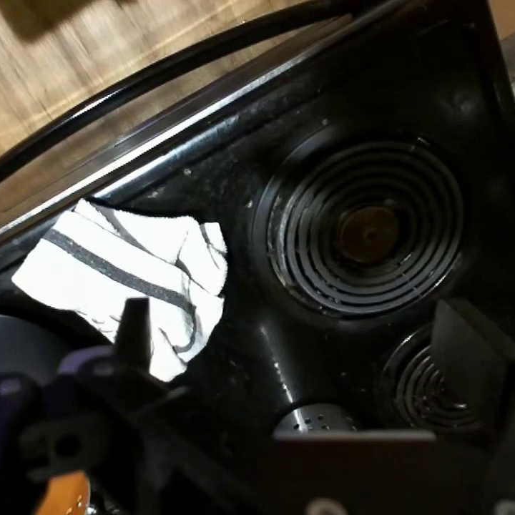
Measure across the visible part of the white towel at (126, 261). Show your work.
True size ≈ 19.2 cm
Edge pixels: (58, 218), (218, 320)
Apparent size = √((218 - 58)² + (320 - 218)²) = 190 px
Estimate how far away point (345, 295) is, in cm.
55.7
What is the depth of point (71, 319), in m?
0.546
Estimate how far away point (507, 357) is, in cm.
12.6
